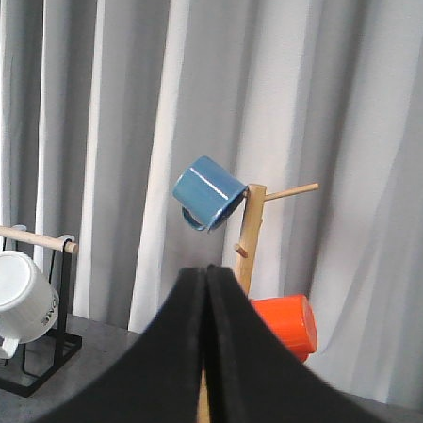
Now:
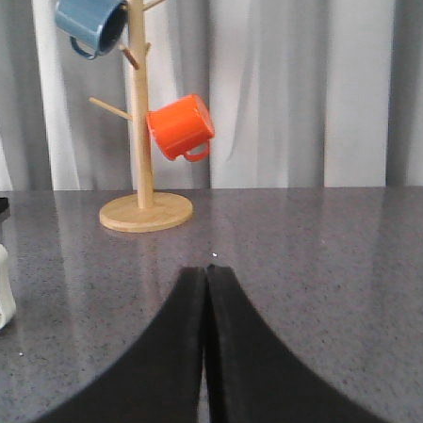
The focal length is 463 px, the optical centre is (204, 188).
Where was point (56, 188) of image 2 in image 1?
[130, 329]
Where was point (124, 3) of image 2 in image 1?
[246, 189]
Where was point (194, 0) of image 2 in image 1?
[317, 179]
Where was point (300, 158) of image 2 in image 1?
[407, 371]
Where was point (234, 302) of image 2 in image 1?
on the gripper
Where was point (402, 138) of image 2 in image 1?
out of view
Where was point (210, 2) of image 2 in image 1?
[335, 186]
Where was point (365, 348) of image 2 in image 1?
out of view
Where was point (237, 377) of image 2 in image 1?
on the gripper
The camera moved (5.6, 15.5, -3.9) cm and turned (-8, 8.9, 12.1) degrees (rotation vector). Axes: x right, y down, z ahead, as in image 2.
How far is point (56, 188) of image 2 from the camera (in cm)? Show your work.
Match in image 1: (130, 329)
Lens distortion: small
Without the rotation = (130, 329) rotated by (8, -8.9, -12.1) degrees = (83, 284)
Disparity in y = 284 − 188 = 96 px
Pixels from centre = 284 − 188 = 96 px
Depth = (focal length × move down − pixels from centre × move ahead) / disparity = (463 × 15.5 − 96 × (-3.9)) / 96 = (7176.5 − (-374.4)) / 96 = 7550.9 / 96 = 78.7 cm
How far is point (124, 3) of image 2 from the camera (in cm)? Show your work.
Match in image 1: (246, 189)
Lens distortion: small
Without the rotation = (246, 189) rotated by (8, -8.9, -12.1) degrees = (167, 123)
Disparity in y = 123 − 3 = 120 px
Pixels from centre = 123 − 188 = -65 px
Depth = (focal length × move down − pixels from centre × move ahead) / disparity = (463 × 15.5 − (-65) × (-3.9)) / 120 = (7176.5 − 253.5) / 120 = 6923 / 120 = 57.7 cm
